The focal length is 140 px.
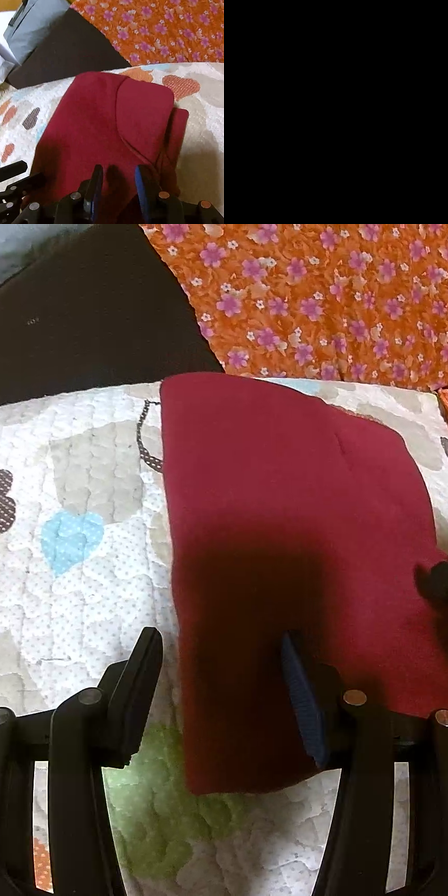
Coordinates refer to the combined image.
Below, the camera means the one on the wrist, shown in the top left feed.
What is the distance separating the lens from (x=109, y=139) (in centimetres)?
15.9

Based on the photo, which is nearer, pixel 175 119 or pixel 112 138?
pixel 112 138

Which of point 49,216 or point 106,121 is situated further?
point 106,121

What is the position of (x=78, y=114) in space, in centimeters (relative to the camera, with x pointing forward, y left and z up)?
(19.5, 4.7, -0.2)

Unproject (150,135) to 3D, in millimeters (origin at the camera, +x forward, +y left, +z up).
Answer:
(151, -43, -26)

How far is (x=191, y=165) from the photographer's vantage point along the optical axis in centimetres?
16.0

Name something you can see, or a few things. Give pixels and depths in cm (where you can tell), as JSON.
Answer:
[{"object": "red cloth", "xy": [107, 118], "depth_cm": 18.1}, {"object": "grey bag", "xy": [35, 17]}]

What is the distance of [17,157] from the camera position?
25.6 cm

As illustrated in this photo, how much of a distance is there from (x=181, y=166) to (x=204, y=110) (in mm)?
120

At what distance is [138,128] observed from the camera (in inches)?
6.31

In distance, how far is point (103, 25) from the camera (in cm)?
35.1

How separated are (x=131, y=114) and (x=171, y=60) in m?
0.305

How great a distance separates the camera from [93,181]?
0.288ft

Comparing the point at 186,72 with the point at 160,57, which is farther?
the point at 160,57

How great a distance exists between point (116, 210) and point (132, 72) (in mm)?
328

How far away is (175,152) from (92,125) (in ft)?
0.370

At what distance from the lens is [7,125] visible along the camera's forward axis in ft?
1.207

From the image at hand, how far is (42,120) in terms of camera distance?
0.321m
